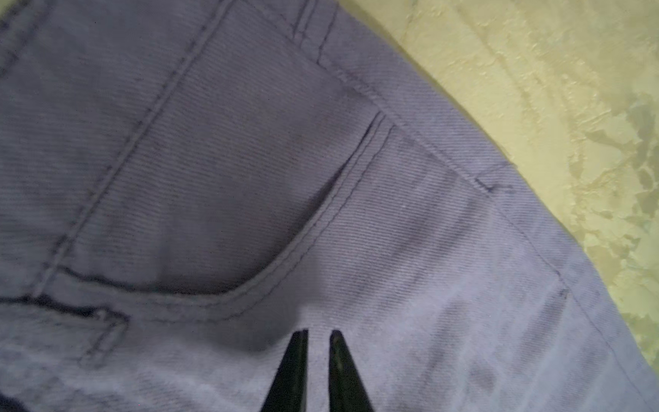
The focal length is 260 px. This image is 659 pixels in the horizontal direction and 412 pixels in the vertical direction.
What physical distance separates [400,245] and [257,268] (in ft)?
0.208

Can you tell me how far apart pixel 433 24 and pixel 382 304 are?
0.379 ft

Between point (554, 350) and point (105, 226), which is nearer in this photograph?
point (105, 226)

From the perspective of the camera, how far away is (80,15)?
70 mm

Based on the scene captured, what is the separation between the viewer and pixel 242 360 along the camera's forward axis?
102 millimetres

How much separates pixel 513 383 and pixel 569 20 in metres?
0.187

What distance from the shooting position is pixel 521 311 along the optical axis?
0.150 metres

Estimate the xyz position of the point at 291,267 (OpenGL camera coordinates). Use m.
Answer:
(-0.016, -0.023, -0.103)

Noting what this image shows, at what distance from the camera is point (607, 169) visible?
0.509 ft

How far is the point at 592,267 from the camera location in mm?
164

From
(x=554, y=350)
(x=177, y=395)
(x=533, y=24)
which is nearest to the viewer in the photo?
(x=177, y=395)

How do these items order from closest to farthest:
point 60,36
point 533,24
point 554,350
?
point 60,36, point 533,24, point 554,350

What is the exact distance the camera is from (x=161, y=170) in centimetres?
8.3

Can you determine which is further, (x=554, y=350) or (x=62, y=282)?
(x=554, y=350)

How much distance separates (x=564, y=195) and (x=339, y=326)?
0.142 metres

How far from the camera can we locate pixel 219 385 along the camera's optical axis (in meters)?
0.101

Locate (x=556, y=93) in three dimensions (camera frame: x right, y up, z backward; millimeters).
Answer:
(116, 54, -134)

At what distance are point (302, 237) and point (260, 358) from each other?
0.049 m

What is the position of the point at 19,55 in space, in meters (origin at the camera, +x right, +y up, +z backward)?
(-0.087, 0.040, -0.068)

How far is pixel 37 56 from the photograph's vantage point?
0.226ft

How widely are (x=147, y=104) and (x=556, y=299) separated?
0.224 metres

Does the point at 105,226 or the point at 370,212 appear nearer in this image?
the point at 105,226

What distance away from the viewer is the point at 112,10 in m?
0.073
